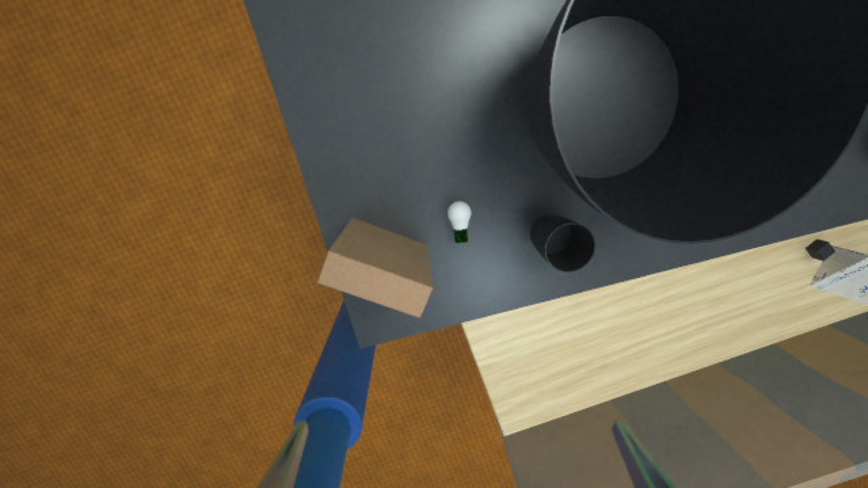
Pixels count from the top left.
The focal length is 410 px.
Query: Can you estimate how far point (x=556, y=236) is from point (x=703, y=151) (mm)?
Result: Approx. 175 mm
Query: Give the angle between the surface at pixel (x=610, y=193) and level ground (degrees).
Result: Approx. 78 degrees
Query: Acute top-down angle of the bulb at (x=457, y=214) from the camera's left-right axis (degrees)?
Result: Approx. 85 degrees
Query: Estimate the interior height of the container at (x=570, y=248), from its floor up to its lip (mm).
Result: Approx. 61 mm
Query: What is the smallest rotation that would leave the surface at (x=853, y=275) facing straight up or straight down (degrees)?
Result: Approx. 39 degrees
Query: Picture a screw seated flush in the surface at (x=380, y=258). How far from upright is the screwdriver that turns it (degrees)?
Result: Approx. 90 degrees
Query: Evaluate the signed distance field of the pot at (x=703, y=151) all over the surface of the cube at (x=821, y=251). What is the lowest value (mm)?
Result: Approx. 243 mm
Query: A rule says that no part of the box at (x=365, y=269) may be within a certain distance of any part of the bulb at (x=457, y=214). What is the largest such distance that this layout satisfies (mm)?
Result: Approx. 34 mm
